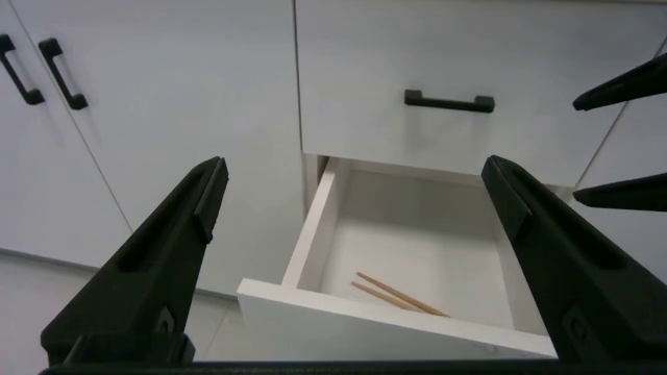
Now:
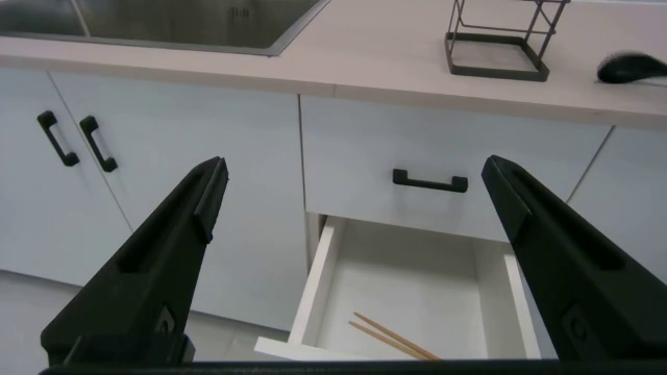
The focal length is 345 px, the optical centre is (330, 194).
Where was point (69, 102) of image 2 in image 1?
[26, 23]
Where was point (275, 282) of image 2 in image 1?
[269, 246]
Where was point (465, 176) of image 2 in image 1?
[490, 95]
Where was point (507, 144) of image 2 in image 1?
[543, 47]
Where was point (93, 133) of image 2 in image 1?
[56, 61]
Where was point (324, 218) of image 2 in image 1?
[325, 161]
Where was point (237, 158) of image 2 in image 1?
[222, 85]
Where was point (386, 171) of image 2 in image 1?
[395, 93]
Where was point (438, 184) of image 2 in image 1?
[459, 104]
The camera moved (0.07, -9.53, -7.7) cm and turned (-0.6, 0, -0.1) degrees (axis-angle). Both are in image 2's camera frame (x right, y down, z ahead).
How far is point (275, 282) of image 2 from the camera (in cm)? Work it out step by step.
Same point in image 1: (269, 246)
Lens distortion: small
Corrected for the turn = (269, 246) rotated by (0.6, 0, 0.1) degrees = (269, 242)
Disparity in y = 242 - 282 = -40 px
Pixels from centre = 242 - 194 = 48 px
Depth = (focal length * move down - pixels from centre * move ahead) / disparity = (345 * (-9.53) - 48 * (-7.7)) / (-40) = (-3287.85 - (-369.6)) / (-40) = -2918.25 / (-40) = 73.0 cm
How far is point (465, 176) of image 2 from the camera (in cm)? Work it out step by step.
Same point in image 1: (490, 95)
Lens distortion: small
Corrected for the turn = (490, 95) rotated by (0.6, 0, 0.1) degrees = (491, 91)
Disparity in y = 91 - 176 = -85 px
Pixels from centre = 91 - 194 = -103 px
Depth = (focal length * move down - pixels from centre * move ahead) / disparity = (345 * (-9.53) - (-103) * (-7.7)) / (-85) = (-3287.85 - 793.1) / (-85) = -4080.95 / (-85) = 48.0 cm
